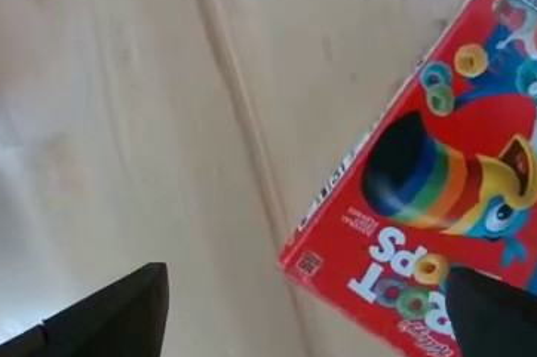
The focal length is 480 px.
What is the full left/right, up/down, forward/back move of the jaws toward the red cereal box at (514, 219)?
Options: 6.1 cm left, then 0.4 cm up, then 3.1 cm forward | 6.1 cm right, then 0.4 cm up, then 3.1 cm forward
=> 6.1 cm right, then 0.4 cm up, then 3.1 cm forward
